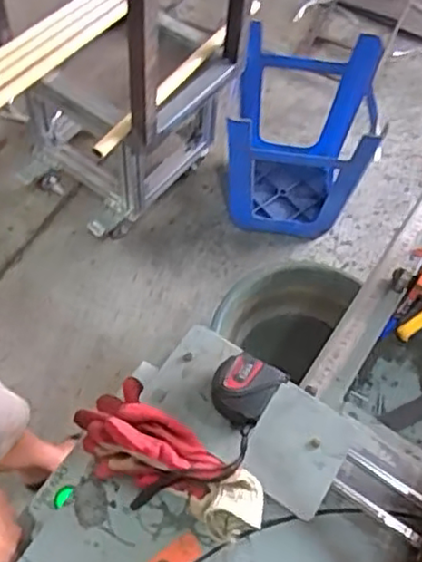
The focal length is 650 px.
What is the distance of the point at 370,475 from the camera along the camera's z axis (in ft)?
2.21

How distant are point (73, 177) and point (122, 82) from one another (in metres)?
0.31

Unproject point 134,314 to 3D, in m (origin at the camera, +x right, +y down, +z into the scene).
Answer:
(-0.178, 0.072, 1.536)

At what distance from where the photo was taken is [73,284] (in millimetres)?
1600

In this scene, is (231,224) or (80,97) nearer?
(80,97)

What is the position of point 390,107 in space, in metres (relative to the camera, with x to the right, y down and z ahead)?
(0.574, -0.558, 2.011)

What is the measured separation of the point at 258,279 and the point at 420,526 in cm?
79.1

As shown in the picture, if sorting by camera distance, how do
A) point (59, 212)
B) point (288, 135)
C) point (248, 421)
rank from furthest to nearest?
point (288, 135) > point (59, 212) > point (248, 421)

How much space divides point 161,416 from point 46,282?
1.00 metres

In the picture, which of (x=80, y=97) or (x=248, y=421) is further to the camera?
(x=80, y=97)

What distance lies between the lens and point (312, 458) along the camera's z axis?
2.142 ft

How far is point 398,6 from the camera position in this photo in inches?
85.43

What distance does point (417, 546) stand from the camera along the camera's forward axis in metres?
0.64

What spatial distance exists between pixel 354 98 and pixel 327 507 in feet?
3.77

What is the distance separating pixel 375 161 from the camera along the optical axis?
1819mm

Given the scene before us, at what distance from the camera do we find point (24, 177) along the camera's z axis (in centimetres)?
169.0

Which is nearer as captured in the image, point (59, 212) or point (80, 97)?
point (80, 97)

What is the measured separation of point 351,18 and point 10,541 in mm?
2023

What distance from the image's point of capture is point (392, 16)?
2163 millimetres

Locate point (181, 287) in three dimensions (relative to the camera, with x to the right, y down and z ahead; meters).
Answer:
(-0.071, 0.011, 1.589)

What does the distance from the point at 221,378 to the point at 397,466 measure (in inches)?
8.04

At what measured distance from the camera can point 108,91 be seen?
1.49 metres

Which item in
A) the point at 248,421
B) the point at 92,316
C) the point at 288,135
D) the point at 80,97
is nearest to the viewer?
the point at 248,421
